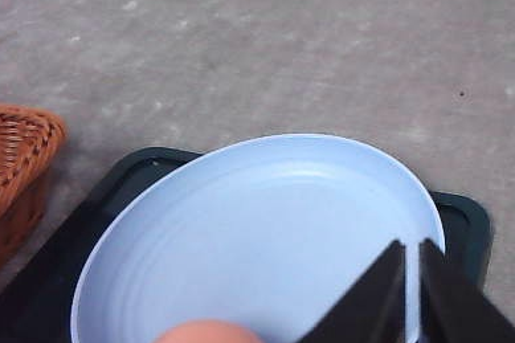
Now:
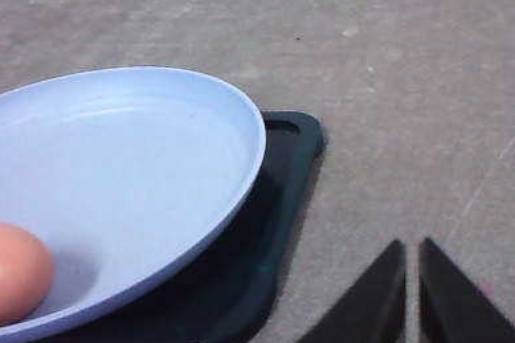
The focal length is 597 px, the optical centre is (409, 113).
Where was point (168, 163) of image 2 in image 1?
[352, 243]
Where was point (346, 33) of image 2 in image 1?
[509, 92]
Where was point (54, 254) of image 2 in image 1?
[262, 333]
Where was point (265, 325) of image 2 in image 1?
out of view
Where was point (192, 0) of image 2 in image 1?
[360, 31]
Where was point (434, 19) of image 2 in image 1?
out of view
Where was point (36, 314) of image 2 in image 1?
out of view
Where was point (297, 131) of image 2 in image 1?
[466, 221]
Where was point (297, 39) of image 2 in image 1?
[461, 94]
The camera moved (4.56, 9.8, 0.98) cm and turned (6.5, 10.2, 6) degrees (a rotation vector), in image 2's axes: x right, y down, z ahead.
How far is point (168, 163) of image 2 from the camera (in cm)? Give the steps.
Match in image 1: (352, 243)
Lens distortion: small
Without the rotation = (352, 243) rotated by (-6.5, -10.2, -6) degrees = (257, 333)
Shift in y = 333 − 163 = 170 px
Pixels from centre = 333 − 113 = 220 px
Depth = (focal length × move down − pixels from centre × move ahead) / shift = (597 × 9.8 − 220 × 0.98) / 170 = (5850.6 − 215.6) / 170 = 5635 / 170 = 33.1 cm
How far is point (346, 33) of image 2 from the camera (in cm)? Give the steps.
Match in image 1: (509, 92)
Lens distortion: small
Without the rotation = (509, 92) rotated by (-6.5, -10.2, -6) degrees = (403, 155)
Shift in y = 155 − 33 = 122 px
Pixels from centre = 155 − 113 = 42 px
Depth = (focal length × move down − pixels from centre × move ahead) / shift = (597 × 9.8 − 42 × 0.98) / 122 = (5850.6 − 41.16) / 122 = 5809.44 / 122 = 47.6 cm
